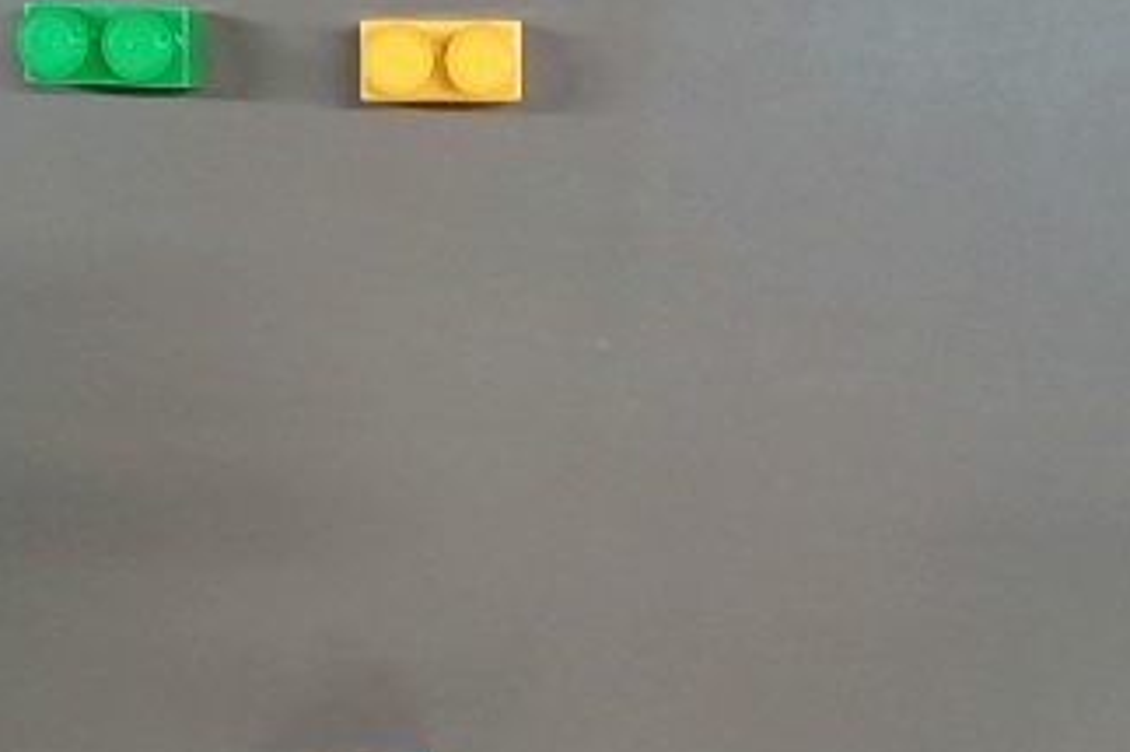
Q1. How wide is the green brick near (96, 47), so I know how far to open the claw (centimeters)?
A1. About 3.3 cm, judging by the image.

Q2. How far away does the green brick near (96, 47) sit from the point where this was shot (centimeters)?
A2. Around 52.4 cm.

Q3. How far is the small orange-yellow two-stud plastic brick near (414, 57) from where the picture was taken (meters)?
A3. That's 0.516 m.

